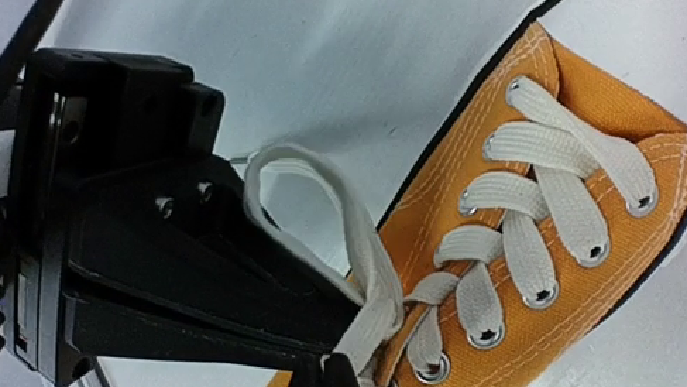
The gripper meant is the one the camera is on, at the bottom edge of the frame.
With respect to the gripper, is the shoe at pixel (x=579, y=160) located on the left or on the right? right
Up or down in the image to point at the shoe at pixel (x=579, y=160)? up
Please report the distance between the lens and the shoe at pixel (x=579, y=160). (Unit: millimetres) 110
